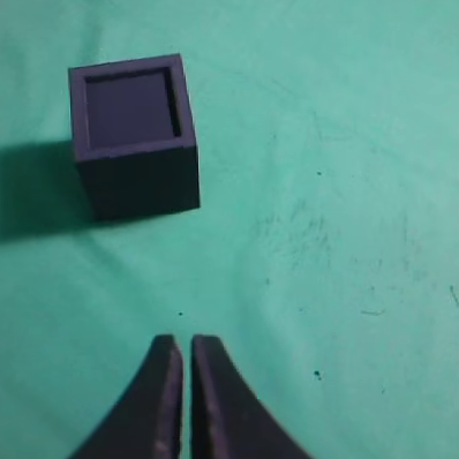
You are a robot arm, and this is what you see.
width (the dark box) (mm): 78
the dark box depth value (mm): 376
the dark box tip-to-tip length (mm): 113
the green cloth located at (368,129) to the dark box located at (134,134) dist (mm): 200
